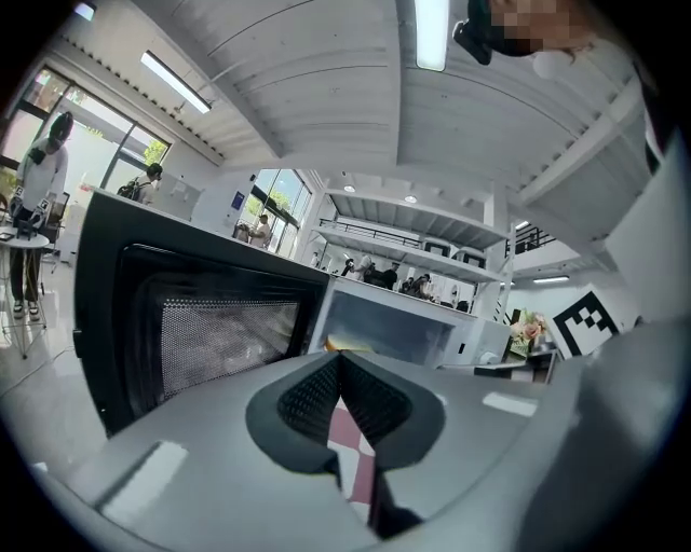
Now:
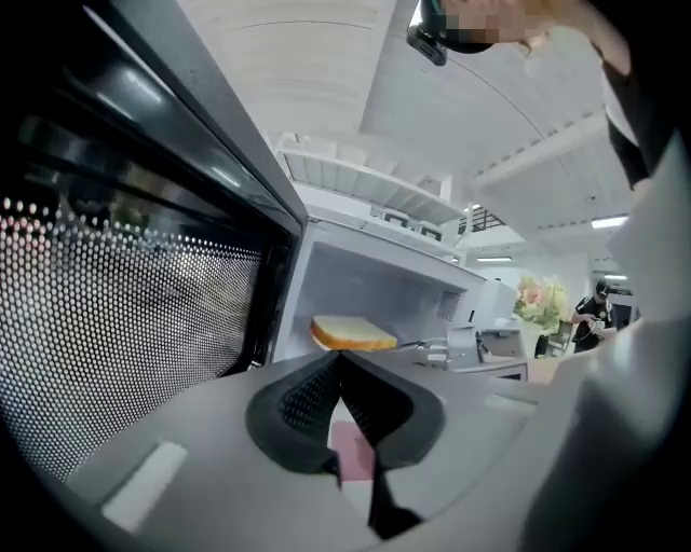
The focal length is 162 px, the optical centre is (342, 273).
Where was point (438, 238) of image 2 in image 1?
[482, 264]
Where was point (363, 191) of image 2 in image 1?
[403, 222]
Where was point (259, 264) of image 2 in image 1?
[300, 306]
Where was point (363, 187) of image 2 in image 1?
[403, 218]
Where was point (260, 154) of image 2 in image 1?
[295, 269]
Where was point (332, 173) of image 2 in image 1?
[372, 208]
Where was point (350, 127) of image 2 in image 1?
[388, 161]
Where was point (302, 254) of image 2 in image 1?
[326, 299]
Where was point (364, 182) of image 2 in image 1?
[403, 214]
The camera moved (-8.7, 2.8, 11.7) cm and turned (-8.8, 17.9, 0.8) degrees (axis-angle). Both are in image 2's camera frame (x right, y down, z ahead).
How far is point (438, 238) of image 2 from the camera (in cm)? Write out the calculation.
In image 1: (482, 264)
Lens distortion: too large to triangulate
Estimated depth ≈ 153.1 cm
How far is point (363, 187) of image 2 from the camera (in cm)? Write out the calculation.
In image 1: (403, 218)
Lens distortion: too large to triangulate
Estimated depth ≈ 154.5 cm
